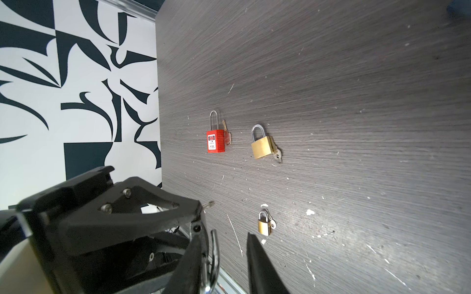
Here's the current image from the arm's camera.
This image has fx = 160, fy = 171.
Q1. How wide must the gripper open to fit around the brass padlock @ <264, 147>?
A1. 0.033 m

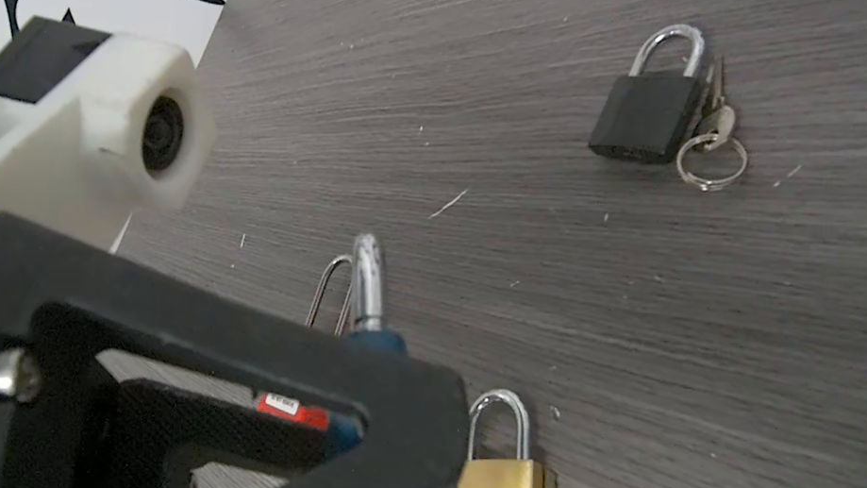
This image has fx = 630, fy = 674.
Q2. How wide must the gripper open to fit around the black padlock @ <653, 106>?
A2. 0.032 m

